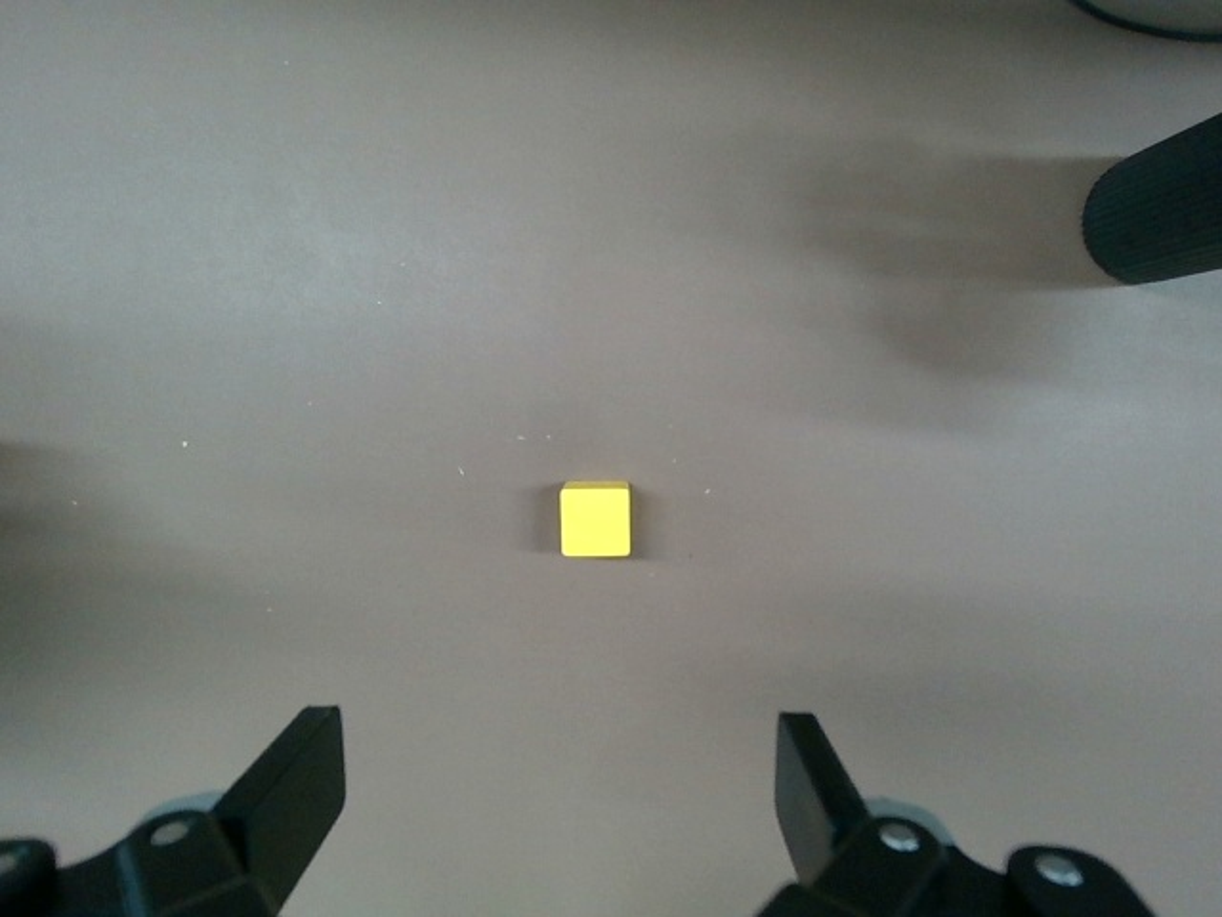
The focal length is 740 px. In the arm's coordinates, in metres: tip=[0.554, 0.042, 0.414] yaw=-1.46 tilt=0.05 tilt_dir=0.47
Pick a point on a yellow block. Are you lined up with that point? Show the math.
Yellow block: at (596, 507)
Spot straight below the gripper: (605, 509)
Error right in the picture ≈ -0.007 m
Error up in the picture ≈ 0.002 m
Picture right, in the arm's axes = (cos(yaw), sin(yaw)) = (cos(-1.46), sin(-1.46)) = (0.111, -0.994)
Picture up, in the arm's axes = (-sin(yaw), cos(yaw)) = (0.994, 0.111)
Move = error right × picture right + error up × picture up = -0.007 × (0.111, -0.994) + 0.002 × (0.994, 0.111) = (0.001, 0.007) m
New position = tip + move = (0.554, 0.042) + (0.001, 0.007) = (0.555, 0.049) m
Length of the move = √(0.001² + 0.007²) = 0.007 m
Lined up (within 0.02 m)? 0.007 < 0.02, so yes
